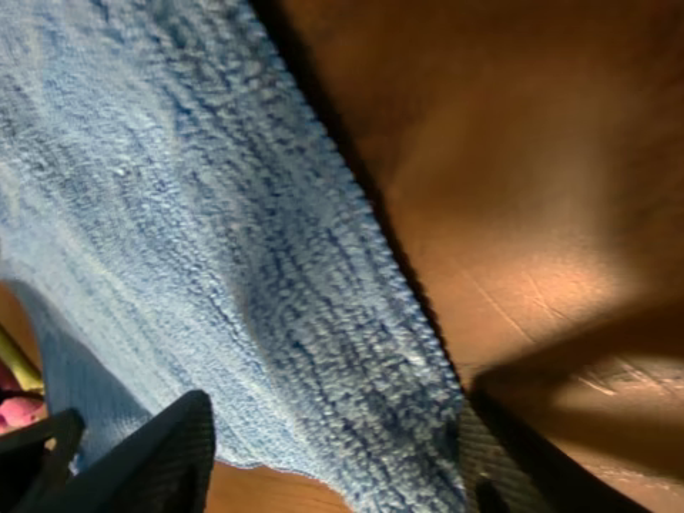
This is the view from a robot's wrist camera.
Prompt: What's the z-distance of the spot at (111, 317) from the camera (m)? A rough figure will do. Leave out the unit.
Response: 0.19

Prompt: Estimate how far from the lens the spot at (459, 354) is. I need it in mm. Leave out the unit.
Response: 87

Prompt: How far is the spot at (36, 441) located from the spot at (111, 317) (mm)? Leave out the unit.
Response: 138

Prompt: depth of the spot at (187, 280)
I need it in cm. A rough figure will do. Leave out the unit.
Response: 13

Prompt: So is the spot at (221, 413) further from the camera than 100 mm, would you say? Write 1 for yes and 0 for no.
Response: 1

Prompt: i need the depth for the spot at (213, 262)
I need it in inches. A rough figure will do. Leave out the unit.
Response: 5

